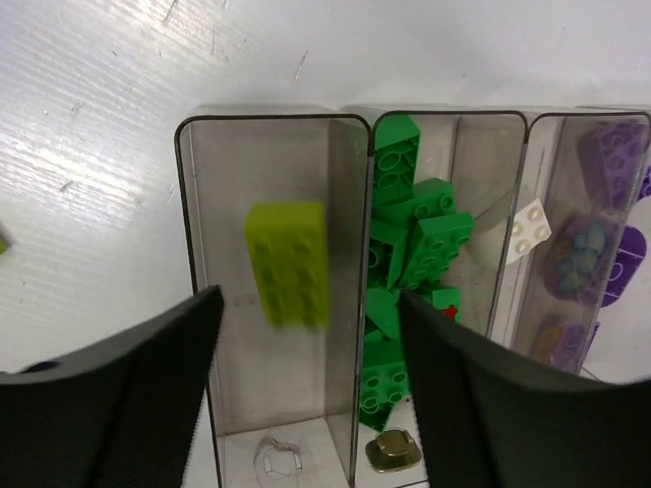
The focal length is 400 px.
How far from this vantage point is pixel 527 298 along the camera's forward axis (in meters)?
0.30

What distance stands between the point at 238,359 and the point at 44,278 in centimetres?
12.1

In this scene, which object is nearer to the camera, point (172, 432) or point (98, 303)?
point (172, 432)

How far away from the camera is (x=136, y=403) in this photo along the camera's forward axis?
85 millimetres

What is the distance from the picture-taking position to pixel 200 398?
12.9 centimetres

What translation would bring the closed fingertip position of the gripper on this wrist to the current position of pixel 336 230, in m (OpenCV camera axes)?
(0.013, -0.027, 0.078)

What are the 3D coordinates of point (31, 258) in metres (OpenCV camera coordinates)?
(-0.154, 0.006, 0.206)

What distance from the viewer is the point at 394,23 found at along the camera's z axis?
0.21 metres

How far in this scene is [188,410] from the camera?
0.384 ft

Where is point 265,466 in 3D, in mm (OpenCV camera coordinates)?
(-38, 144, 259)

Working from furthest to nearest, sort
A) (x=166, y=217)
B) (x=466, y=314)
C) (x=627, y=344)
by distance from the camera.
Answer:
1. (x=627, y=344)
2. (x=466, y=314)
3. (x=166, y=217)

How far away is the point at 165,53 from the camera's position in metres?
0.19

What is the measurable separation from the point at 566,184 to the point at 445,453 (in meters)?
0.23

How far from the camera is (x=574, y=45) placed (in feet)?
0.78

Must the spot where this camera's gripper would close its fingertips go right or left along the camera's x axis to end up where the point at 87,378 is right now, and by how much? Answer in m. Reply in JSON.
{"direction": "left", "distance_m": 0.035}

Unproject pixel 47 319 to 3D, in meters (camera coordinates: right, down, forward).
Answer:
(-0.155, 0.041, 0.220)

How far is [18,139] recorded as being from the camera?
18.5 cm

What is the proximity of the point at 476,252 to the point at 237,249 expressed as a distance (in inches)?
5.49

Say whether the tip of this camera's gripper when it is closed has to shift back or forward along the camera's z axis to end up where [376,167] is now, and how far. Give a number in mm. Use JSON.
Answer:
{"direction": "forward", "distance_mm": 62}

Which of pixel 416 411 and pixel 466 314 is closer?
pixel 416 411

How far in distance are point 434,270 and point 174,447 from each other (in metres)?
0.17

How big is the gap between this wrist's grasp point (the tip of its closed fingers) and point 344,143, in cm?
8.6

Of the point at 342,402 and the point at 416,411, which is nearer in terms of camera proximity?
the point at 416,411

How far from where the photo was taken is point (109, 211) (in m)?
0.21

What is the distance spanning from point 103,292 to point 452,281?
0.21m

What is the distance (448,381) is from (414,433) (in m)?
0.27

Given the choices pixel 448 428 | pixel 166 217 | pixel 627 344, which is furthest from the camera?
pixel 627 344
